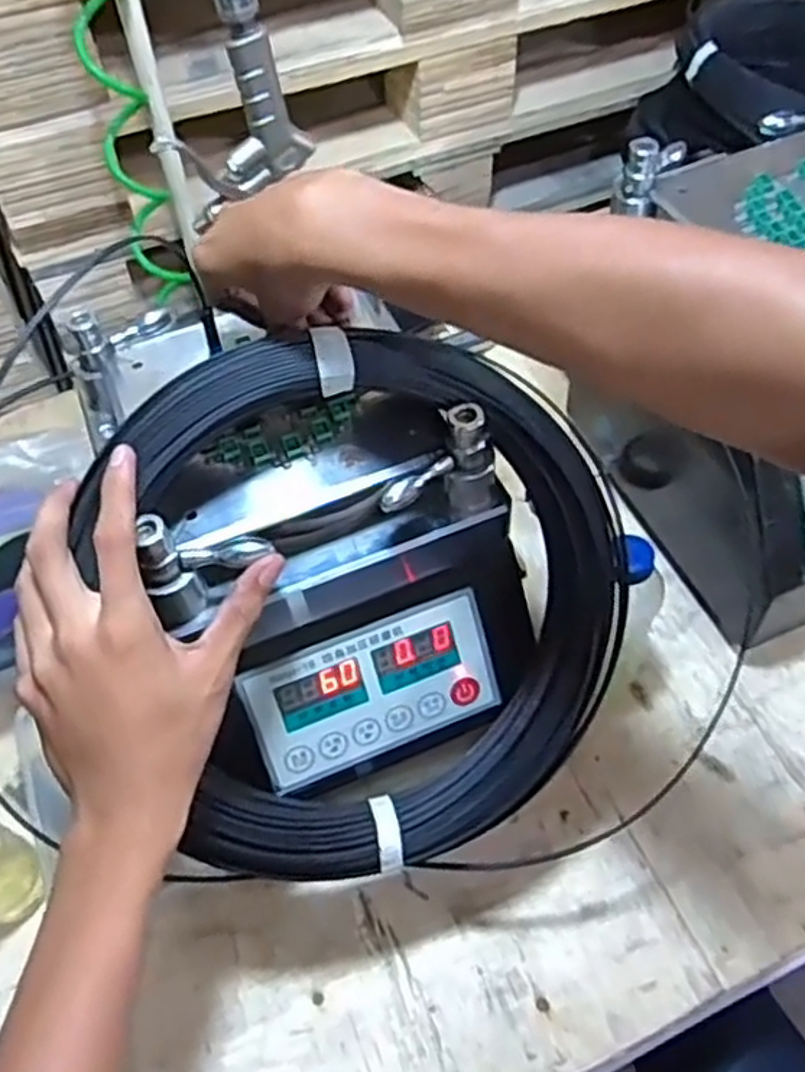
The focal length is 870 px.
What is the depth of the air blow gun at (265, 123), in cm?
54.8
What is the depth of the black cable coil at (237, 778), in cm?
50.3
